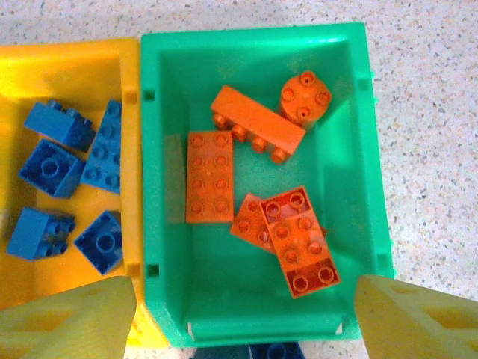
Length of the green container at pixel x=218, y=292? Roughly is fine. About 18 centimetres.
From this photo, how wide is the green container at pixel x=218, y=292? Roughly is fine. About 12 centimetres.
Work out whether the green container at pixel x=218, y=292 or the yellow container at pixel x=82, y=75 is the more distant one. The green container.
